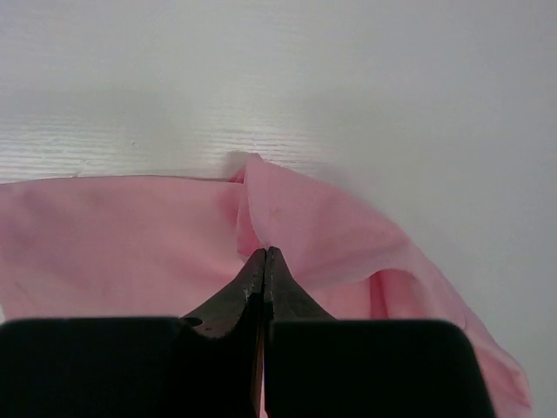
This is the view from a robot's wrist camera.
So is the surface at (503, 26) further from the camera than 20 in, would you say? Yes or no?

no

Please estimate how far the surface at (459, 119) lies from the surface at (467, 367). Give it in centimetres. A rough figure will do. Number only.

26

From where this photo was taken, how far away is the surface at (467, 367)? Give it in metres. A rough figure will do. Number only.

0.03

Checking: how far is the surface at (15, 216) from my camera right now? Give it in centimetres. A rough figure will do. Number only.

18

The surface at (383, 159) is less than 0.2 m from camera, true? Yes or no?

no

